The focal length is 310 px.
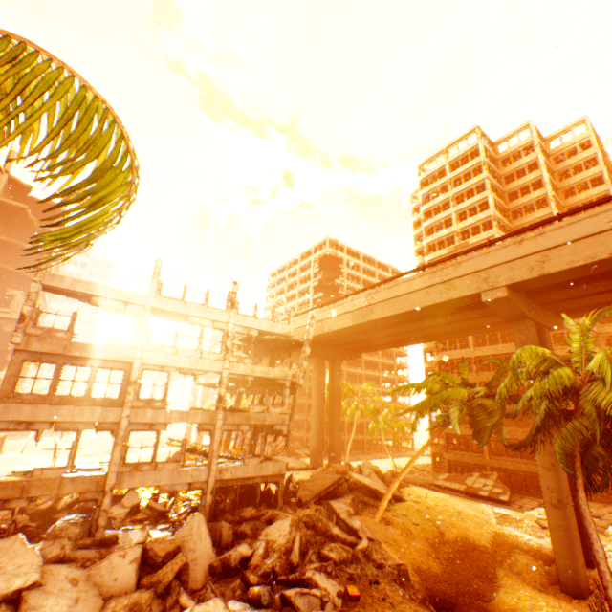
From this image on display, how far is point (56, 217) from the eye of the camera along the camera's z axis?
2293 millimetres

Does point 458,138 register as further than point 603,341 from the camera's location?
Yes

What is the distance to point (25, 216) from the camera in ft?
115

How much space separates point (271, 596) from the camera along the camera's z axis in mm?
11078

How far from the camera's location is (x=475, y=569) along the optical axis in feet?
62.6

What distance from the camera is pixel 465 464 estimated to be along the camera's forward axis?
35.8m

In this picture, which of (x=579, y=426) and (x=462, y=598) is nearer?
(x=579, y=426)

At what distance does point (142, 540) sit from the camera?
1471 centimetres

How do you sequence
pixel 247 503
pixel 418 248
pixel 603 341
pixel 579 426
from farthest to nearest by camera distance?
pixel 418 248, pixel 603 341, pixel 247 503, pixel 579 426

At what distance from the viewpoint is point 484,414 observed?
1622 cm

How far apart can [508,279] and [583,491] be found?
12.8 m

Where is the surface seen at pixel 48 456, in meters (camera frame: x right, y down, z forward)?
(-44.56, 26.04, 52.91)

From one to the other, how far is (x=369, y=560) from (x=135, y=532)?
11.7 metres

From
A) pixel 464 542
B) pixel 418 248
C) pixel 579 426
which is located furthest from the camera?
pixel 418 248

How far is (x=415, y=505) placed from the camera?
77.3 feet

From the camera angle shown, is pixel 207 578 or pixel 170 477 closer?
pixel 207 578

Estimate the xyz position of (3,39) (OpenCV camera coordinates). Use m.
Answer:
(-2.41, -2.12, 2.44)

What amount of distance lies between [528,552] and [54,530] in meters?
27.4

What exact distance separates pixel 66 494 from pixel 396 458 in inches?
1852

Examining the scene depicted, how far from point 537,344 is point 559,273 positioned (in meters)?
6.28

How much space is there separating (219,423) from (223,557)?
6.47 metres

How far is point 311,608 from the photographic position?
1052 cm

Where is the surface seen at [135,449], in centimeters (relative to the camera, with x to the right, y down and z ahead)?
(-3723, 3139, 6675)
